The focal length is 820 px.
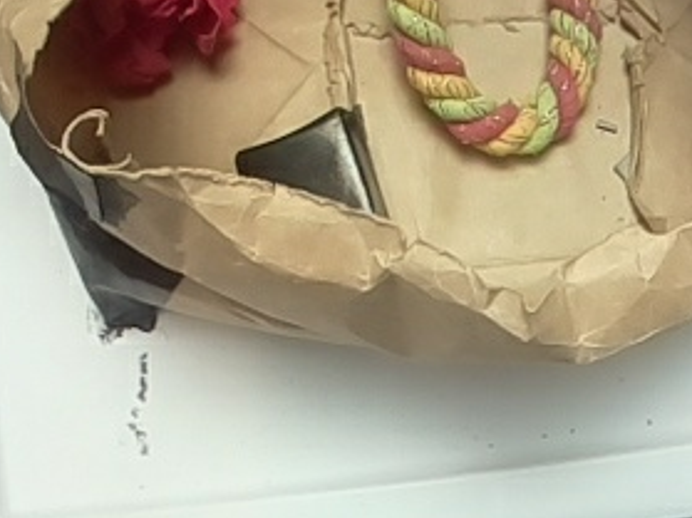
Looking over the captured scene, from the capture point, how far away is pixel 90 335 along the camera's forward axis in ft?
0.974

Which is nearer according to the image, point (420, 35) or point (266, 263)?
point (266, 263)

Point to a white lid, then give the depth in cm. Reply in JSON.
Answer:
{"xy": [472, 427], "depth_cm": 27.8}

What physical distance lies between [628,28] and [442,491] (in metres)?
0.179

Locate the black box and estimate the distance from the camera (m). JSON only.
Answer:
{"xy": [316, 159], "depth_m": 0.267}

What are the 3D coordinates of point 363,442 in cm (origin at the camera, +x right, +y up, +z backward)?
(0.6, -6.3, -28.1)

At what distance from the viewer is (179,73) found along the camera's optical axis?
31.1 cm

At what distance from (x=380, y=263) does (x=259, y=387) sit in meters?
0.124

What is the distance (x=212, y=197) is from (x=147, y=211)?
16 millimetres

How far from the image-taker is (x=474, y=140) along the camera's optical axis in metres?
0.287

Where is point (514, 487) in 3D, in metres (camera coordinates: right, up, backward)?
(0.058, -0.078, -0.273)

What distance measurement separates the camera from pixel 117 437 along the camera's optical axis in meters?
0.290

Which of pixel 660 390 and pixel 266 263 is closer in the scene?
pixel 266 263

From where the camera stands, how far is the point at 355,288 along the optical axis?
0.594ft

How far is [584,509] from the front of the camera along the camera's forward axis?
0.884 ft

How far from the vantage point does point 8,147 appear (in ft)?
1.024

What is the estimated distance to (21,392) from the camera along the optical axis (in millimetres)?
296

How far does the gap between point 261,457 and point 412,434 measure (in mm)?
53

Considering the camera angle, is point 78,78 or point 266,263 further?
point 78,78
